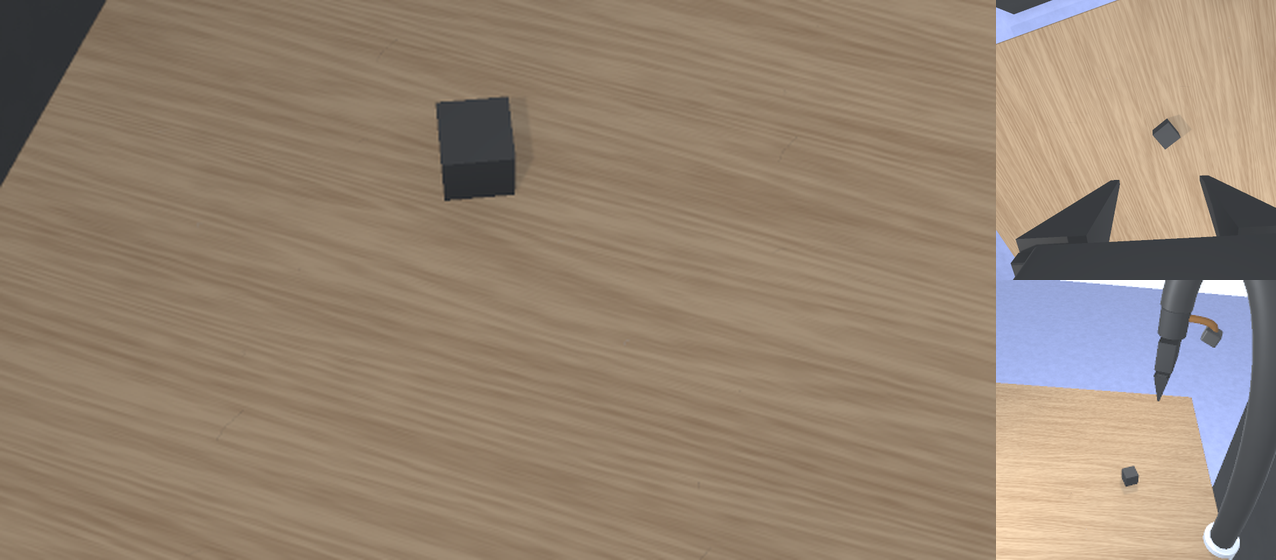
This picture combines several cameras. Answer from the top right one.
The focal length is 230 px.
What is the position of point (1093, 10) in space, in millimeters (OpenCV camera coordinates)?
(-74, -230, 424)

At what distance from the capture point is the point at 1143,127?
0.48m

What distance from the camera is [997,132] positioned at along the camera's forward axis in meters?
0.51

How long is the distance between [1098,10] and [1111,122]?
204 mm

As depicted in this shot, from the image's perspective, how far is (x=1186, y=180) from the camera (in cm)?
50.9

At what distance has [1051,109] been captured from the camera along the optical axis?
48.3 cm

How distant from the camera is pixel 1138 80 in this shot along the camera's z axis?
453 mm

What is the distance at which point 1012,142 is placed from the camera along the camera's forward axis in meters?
0.51

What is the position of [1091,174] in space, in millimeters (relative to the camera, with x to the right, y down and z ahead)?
(-99, 78, 521)

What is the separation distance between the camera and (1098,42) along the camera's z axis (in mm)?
438

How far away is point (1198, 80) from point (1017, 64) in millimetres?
351

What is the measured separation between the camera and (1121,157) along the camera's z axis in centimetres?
50.4

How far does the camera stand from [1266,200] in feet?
1.68

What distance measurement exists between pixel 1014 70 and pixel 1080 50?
0.14m

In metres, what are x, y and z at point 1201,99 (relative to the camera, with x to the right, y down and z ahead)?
(0.136, -0.083, 0.454)
